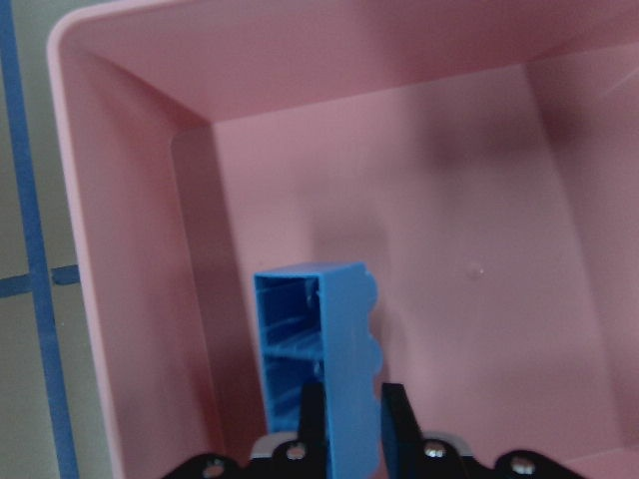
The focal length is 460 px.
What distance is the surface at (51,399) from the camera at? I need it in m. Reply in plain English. The distance between the lens and the surface at (51,399) is 0.252 metres.
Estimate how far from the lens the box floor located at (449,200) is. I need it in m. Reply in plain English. Looking through the camera, the box floor located at (449,200) is about 0.261 metres away.
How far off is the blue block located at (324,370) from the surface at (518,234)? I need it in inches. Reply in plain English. In the real scene, the surface at (518,234) and the blue block located at (324,370) are separated by 5.8 inches, point to point.
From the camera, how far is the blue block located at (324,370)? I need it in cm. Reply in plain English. Measured from the camera, the blue block located at (324,370) is 17.5 centimetres away.
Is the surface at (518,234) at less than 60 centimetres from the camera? Yep.
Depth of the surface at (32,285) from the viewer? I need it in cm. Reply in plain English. Along the camera's viewing axis, the surface at (32,285) is 25.7 centimetres out.
